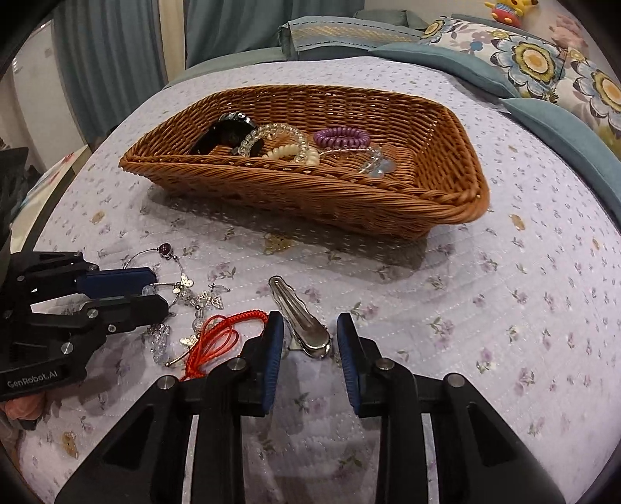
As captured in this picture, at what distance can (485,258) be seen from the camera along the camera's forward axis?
0.460ft

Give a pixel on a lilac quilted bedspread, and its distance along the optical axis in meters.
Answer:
[505,310], 0.114 meters

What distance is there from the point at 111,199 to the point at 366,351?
0.299 metres

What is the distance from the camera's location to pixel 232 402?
0.061 meters

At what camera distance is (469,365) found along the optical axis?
9.9 cm

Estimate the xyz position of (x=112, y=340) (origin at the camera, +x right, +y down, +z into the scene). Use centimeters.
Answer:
(-13.1, 5.6, 11.1)

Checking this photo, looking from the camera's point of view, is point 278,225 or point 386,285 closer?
point 386,285

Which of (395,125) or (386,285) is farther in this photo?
(395,125)

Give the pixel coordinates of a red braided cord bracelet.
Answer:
(221, 337)

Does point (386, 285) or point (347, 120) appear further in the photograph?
point (347, 120)

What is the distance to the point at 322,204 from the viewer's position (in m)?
0.130

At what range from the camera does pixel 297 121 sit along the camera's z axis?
0.241 m

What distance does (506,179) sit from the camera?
22.0 centimetres

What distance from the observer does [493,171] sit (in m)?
0.223

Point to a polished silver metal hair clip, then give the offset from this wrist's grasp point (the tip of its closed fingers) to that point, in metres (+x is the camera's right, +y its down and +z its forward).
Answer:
[299, 314], offset (-0.006, -0.006, -0.006)

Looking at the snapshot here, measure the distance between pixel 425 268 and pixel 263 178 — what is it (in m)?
0.113

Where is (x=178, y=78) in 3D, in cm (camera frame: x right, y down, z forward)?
(-78.5, -108.3, 96.0)

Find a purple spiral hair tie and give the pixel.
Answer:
(342, 137)

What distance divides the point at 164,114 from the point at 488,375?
623 millimetres

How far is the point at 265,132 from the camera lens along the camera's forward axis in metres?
0.165

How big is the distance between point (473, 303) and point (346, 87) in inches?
9.31
